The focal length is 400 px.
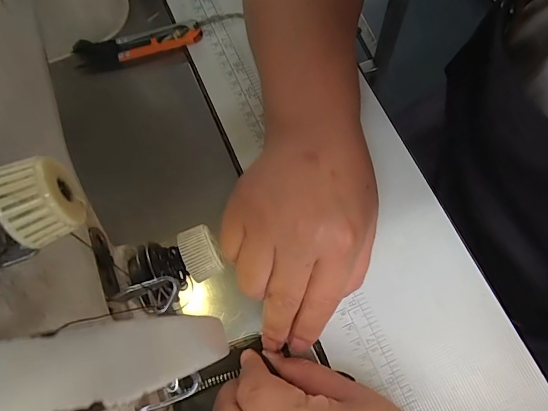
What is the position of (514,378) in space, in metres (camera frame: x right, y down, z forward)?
(0.150, 0.108, 0.243)

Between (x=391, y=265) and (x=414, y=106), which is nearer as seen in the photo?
(x=391, y=265)

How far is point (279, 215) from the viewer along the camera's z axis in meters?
0.21

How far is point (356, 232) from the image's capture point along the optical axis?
0.21 meters

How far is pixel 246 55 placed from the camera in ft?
1.04

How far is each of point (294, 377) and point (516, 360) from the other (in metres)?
0.14

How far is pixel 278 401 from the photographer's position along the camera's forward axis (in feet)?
0.63

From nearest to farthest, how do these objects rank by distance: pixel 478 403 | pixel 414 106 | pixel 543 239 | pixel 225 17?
pixel 478 403 → pixel 543 239 → pixel 225 17 → pixel 414 106

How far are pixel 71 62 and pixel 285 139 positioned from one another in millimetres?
202

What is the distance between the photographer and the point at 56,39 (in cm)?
31.3

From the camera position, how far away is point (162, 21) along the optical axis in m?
0.34

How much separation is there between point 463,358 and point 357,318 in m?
0.07

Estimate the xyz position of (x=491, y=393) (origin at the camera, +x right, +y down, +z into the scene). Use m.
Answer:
(0.134, 0.115, 0.242)

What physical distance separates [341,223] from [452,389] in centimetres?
13.5

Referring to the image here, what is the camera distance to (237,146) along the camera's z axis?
0.30 m

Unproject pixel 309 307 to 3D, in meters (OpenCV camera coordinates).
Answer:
(0.020, 0.056, 0.222)

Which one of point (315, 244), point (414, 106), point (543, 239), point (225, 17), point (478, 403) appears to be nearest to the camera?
point (315, 244)

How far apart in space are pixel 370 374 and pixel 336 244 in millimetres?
102

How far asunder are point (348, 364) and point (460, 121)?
0.750ft

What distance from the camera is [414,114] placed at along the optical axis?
1.541 ft

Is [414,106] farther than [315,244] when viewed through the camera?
Yes

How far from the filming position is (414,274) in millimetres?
263

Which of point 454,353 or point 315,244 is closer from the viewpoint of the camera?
point 315,244
